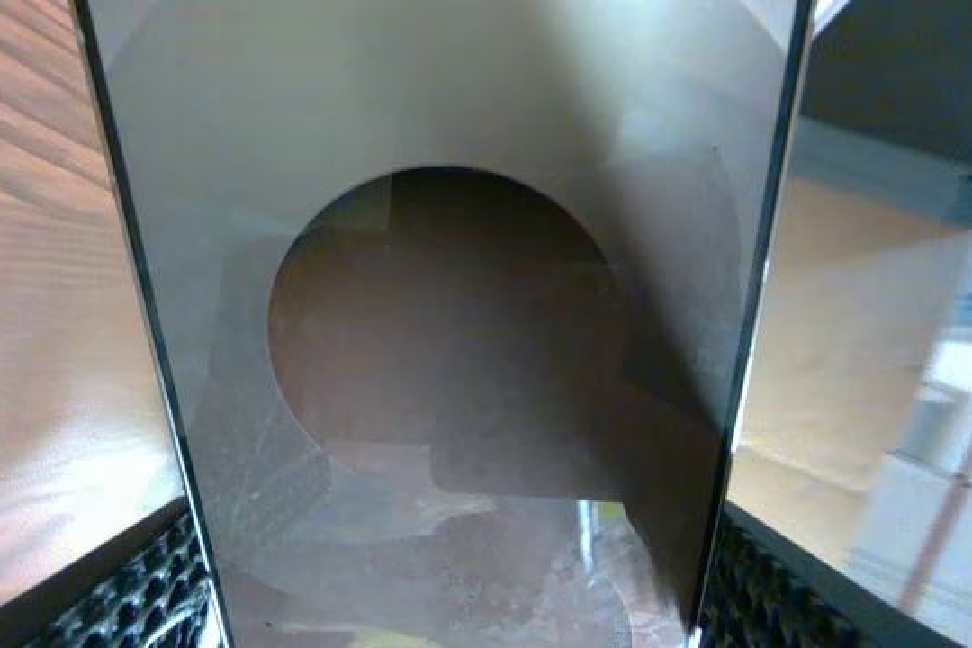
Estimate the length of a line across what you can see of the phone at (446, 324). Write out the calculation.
Actual size ≈ 7.8 cm
Opposite edges: (150, 324), (753, 324)
Size in the image = 753 - 150 = 603 px
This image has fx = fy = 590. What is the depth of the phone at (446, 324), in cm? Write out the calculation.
Depth = focal length * actual size / size in the image = 590 * 7.8 / 603 = 7.6 cm
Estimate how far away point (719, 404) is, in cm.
7.9
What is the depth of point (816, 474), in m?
0.855
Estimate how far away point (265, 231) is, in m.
0.072
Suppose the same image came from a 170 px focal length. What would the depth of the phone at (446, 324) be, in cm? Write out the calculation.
Depth = focal length * actual size / size in the image = 170 * 7.8 / 603 = 2.2 cm
